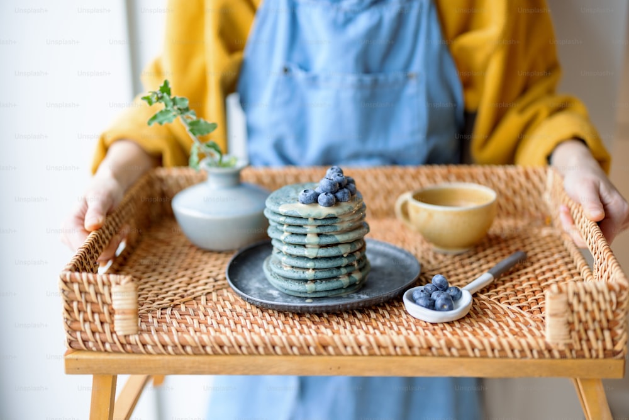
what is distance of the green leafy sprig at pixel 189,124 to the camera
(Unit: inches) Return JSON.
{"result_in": 33.8}
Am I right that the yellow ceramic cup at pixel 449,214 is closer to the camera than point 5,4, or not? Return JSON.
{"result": true}
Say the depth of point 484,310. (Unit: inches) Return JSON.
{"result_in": 29.2}
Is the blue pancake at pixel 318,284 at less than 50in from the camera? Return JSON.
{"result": true}
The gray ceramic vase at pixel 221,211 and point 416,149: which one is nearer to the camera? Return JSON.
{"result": "gray ceramic vase at pixel 221,211"}
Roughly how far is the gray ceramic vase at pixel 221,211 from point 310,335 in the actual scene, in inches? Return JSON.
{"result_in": 7.9}
